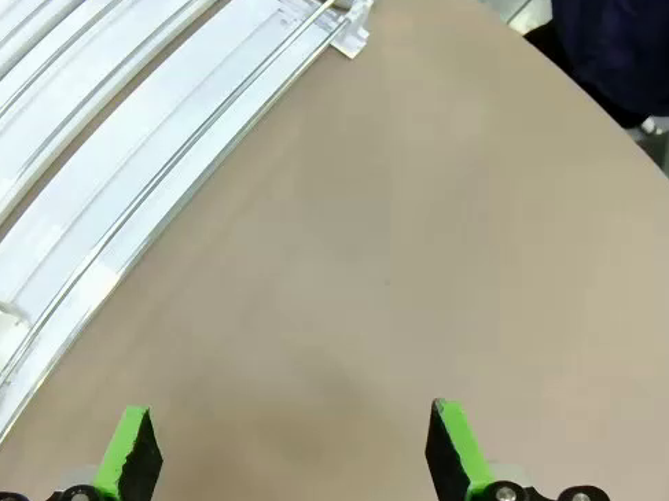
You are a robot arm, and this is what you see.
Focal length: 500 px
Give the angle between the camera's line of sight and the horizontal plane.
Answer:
72°
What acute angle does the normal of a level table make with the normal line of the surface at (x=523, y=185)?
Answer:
0°
